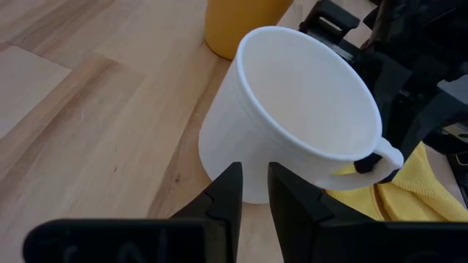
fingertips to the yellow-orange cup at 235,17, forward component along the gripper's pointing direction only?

about 13.5 centimeters

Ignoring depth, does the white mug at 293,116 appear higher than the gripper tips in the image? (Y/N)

Y

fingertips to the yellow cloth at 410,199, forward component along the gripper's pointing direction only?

about 9.3 centimeters

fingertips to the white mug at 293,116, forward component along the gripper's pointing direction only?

about 7.1 centimeters

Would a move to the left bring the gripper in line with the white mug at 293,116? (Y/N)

N

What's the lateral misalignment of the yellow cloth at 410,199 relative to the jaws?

right by 15.7 centimeters

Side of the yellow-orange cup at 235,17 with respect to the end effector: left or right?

left

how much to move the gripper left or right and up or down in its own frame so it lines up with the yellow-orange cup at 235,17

left by 1.1 centimeters / up by 8.1 centimeters

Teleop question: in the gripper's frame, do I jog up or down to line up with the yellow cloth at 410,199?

down

